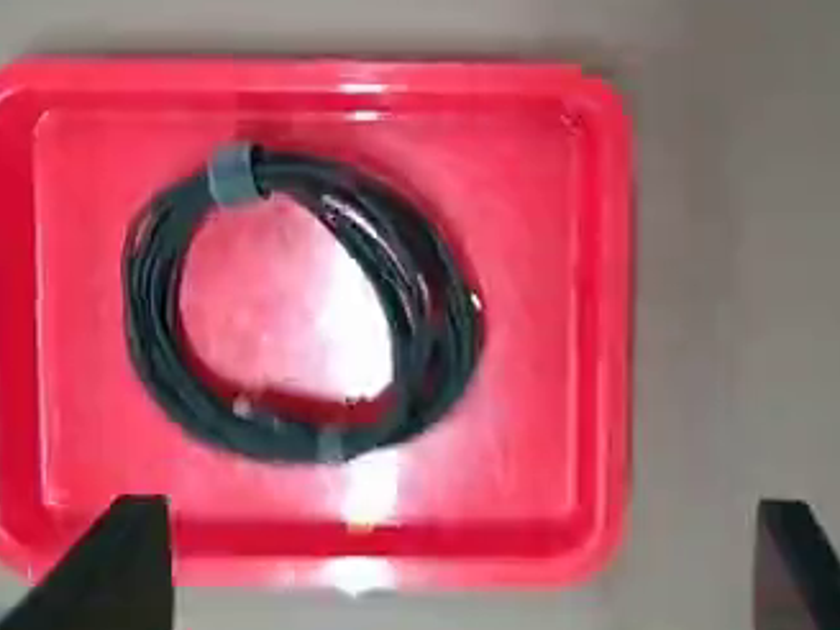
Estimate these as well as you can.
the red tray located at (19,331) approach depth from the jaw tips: 353 mm
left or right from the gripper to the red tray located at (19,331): Left
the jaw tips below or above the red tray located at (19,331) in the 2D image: Below
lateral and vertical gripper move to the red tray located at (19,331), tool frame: 263 mm left and 69 mm down
